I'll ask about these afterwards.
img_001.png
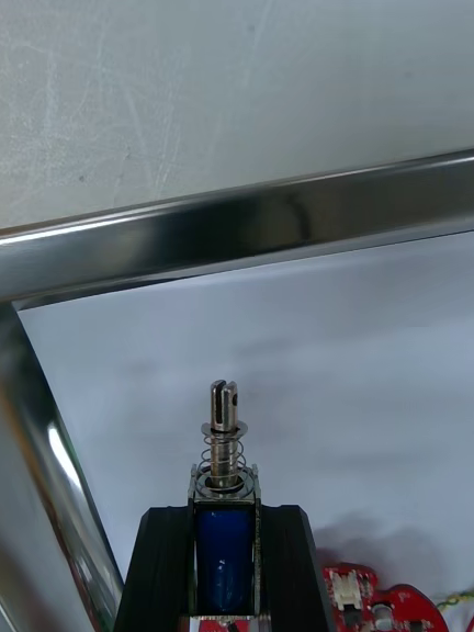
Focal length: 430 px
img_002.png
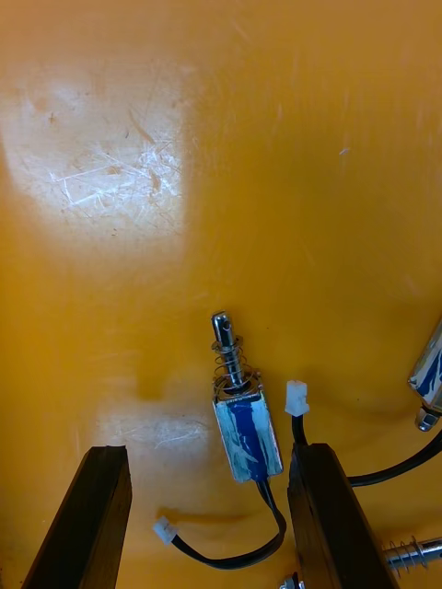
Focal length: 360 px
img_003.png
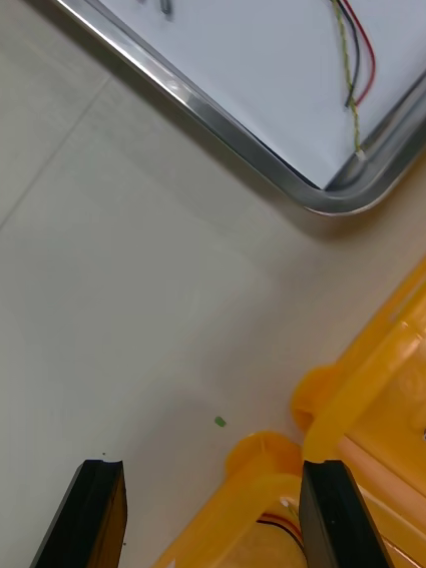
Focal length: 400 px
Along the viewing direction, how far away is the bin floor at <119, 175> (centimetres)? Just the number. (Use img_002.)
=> 10.3
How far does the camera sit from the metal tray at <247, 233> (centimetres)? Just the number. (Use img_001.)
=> 7.7
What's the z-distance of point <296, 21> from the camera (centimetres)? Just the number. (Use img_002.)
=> 9.2
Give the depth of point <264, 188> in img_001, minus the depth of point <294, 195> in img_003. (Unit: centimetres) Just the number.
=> -16.9
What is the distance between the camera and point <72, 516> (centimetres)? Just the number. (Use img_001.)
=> 12.7
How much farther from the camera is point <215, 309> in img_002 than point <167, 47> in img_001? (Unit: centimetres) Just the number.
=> 2.1
